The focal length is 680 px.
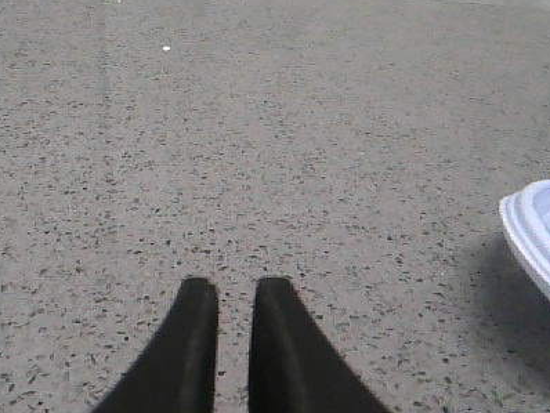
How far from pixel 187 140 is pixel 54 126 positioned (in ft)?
0.218

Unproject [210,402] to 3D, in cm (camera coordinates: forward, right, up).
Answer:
(8.2, -0.8, -2.3)

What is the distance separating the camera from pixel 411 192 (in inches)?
12.43

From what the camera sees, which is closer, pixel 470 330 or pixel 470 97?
pixel 470 330

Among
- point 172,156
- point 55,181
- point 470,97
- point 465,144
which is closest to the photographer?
point 55,181

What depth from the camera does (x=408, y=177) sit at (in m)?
0.327

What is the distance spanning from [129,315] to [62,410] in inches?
1.61

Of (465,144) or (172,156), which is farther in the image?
(465,144)

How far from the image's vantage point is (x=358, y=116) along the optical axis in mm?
381

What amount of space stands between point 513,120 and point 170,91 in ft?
0.648

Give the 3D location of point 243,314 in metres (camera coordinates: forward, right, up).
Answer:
(0.233, -0.011, -0.036)

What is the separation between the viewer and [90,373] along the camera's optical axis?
0.669ft

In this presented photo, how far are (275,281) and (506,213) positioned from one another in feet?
0.487

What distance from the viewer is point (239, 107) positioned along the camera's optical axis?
374mm

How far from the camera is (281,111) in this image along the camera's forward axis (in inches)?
14.83

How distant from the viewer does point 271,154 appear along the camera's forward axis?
0.332 metres

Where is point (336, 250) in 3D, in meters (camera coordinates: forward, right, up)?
(0.270, 0.024, -0.017)

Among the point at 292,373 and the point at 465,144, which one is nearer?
the point at 292,373

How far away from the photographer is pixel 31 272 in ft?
0.780

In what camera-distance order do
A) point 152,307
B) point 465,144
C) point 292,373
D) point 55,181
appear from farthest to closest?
point 465,144
point 55,181
point 152,307
point 292,373

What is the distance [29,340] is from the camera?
212mm

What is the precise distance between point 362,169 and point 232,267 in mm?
102
